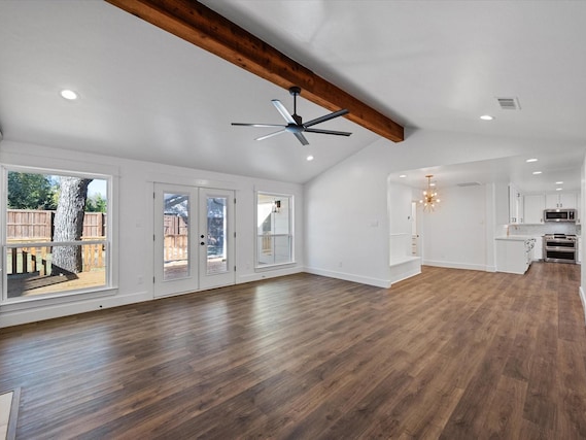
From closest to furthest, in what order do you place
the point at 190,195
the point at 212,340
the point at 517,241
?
the point at 212,340, the point at 190,195, the point at 517,241

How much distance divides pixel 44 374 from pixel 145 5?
314cm

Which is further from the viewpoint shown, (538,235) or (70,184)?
(538,235)

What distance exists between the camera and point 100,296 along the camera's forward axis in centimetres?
448

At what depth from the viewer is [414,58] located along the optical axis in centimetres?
253

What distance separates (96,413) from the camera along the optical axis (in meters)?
2.05

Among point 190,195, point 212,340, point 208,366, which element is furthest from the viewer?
point 190,195

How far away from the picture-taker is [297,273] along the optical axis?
7453 mm

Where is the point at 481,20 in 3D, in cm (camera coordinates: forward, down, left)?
(186, -127, -120)

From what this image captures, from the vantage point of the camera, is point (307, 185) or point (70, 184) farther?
point (307, 185)

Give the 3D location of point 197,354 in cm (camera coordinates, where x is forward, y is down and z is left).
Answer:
(295, 137, 97)

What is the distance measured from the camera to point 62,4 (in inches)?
83.8

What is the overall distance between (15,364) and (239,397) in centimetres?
229

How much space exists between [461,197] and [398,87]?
6066 mm

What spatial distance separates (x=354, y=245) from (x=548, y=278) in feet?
14.7

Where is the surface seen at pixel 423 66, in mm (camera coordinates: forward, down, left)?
(2654, -1394, -1187)

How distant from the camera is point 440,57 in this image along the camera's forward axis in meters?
2.43

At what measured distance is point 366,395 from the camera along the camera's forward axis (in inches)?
88.9

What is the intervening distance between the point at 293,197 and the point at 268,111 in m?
3.57

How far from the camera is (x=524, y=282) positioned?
6.19 m

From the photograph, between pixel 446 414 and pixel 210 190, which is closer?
pixel 446 414

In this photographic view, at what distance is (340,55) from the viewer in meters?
2.78

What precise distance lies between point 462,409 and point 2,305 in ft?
17.1
